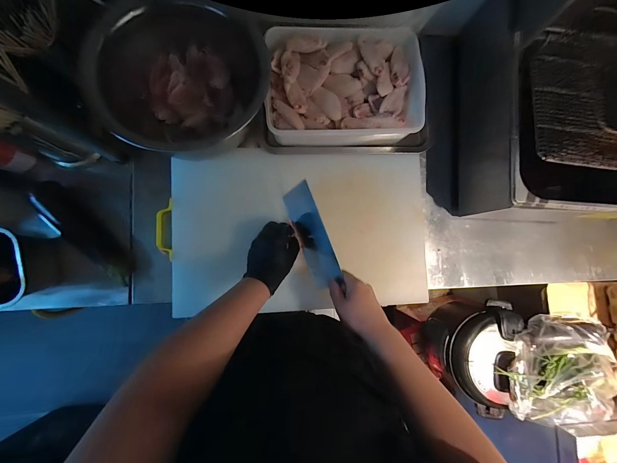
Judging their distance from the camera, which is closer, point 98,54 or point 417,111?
point 98,54

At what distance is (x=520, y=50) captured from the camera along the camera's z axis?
1.592ft

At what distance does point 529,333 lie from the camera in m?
0.71

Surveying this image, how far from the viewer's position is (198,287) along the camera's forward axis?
574 millimetres

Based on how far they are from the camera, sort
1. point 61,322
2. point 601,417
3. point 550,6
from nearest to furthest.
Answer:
point 550,6 → point 601,417 → point 61,322

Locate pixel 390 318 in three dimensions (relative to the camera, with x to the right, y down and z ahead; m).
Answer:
(0.360, 0.378, 1.227)

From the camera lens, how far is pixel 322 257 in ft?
1.75

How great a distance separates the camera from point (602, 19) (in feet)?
1.56

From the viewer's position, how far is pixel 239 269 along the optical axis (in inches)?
23.40

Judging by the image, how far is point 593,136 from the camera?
1.363 ft

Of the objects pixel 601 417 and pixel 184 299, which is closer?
pixel 184 299

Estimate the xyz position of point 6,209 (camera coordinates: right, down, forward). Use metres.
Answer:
(-0.662, -0.048, 0.618)

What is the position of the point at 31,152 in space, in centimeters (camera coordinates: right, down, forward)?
(-52.5, -15.0, 53.4)

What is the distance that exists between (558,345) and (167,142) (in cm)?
98.2

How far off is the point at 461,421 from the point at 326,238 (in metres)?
0.32

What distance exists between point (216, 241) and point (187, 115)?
10.05 inches

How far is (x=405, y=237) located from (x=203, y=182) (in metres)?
0.44

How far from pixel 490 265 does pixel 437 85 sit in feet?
1.43

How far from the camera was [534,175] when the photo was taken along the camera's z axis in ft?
2.29

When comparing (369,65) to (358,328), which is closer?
(358,328)

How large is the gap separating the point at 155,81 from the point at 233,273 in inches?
16.07

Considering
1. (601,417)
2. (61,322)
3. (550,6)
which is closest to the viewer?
(550,6)

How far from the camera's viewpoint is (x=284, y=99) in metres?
0.59
